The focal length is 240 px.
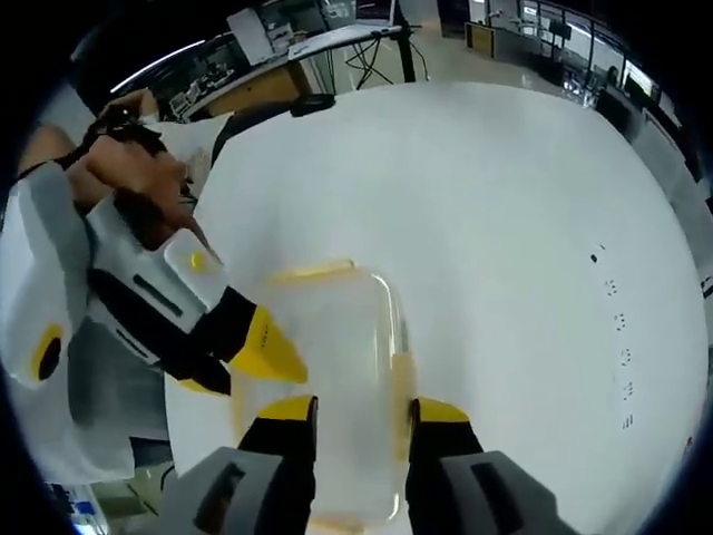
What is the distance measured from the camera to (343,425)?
180mm

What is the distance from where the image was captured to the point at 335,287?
0.229 m

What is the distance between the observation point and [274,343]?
9.7cm

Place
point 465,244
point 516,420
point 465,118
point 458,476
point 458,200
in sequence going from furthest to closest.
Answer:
point 465,118
point 458,200
point 465,244
point 516,420
point 458,476

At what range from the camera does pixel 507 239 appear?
20.7 cm

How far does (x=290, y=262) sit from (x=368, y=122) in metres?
0.282

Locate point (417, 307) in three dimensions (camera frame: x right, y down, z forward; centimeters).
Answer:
(5.3, 1.9, 20.4)

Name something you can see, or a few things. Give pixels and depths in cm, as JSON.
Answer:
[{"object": "container", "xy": [330, 357], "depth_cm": 20.5}]

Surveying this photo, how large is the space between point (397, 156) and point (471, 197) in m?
0.117

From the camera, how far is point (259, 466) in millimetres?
46

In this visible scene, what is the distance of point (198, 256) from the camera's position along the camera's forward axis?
0.069 m

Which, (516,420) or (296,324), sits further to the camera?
(296,324)

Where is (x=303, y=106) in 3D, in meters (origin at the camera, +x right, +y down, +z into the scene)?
(-0.114, -0.379, 0.382)

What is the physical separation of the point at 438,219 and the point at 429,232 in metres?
0.021

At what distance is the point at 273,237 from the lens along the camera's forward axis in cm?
27.2

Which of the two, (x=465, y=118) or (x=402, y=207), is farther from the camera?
(x=465, y=118)

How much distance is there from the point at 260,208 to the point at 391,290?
0.220 m

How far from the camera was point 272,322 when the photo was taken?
9.6cm
